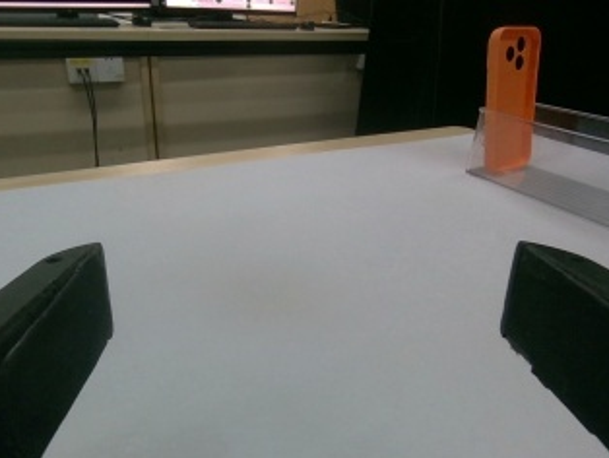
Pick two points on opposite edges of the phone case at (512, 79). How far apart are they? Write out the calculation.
Physical span ≈ 14.8 cm
Edge pixels: (509, 170), (514, 28)
Span in pixels = √((514 - 509)² + (170 - 28)²) = 142 px
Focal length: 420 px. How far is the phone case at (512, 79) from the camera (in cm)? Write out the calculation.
Distance = focal length × physical span / span in pixels = 420 × 14.8 / 142 = 43.8 cm
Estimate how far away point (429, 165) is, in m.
0.49
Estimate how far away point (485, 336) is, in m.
0.24
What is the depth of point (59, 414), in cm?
7.2
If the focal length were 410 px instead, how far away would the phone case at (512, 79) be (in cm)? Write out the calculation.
Distance = focal length × physical span / span in pixels = 410 × 14.8 / 142 = 42.7 cm
